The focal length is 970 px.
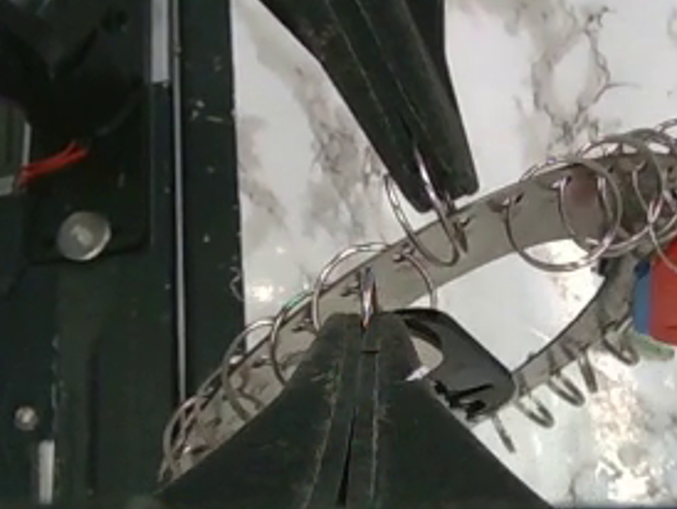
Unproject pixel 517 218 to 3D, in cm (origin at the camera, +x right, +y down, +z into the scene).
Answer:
(3.3, -0.7, 17.7)

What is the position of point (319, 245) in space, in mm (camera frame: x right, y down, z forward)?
(-9, -5, 517)

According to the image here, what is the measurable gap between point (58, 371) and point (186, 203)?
0.113 meters

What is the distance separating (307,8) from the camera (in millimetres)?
154

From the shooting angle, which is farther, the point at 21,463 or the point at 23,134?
the point at 23,134

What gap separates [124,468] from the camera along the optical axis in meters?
0.489

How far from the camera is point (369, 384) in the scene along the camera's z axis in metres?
0.111

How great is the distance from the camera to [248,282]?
517 millimetres

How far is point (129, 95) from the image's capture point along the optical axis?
56.6cm

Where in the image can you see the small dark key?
(453, 361)

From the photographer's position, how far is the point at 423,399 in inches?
4.15

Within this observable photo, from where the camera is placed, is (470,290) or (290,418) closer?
(290,418)

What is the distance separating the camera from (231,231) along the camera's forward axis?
53.7 cm

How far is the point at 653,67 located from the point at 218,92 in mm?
251

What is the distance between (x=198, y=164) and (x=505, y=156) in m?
0.174

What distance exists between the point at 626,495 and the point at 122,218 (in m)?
0.300

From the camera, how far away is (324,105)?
1.820ft

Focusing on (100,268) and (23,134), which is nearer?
(100,268)
